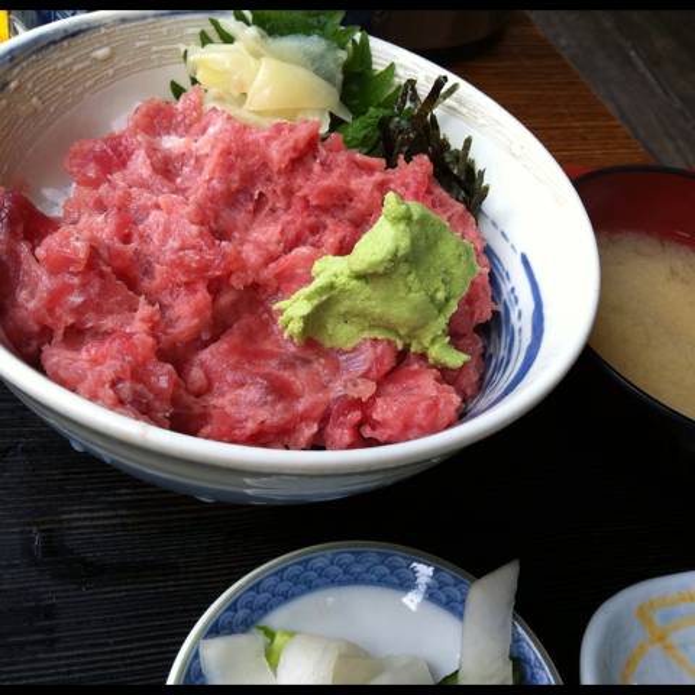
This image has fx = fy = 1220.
<question>With the gripper opened to 1 inch, will the white daikon slice at 488,629 fit between the fingers? Reply YES or NO.</question>
<answer>YES</answer>
<question>The white daikon slice at 488,629 and the green leaf garnish at 306,23: distance?</question>
<answer>8.3 inches</answer>
<question>From where this photo was taken, how far away is the green leaf garnish at 306,23?</question>
<answer>16.1 inches</answer>
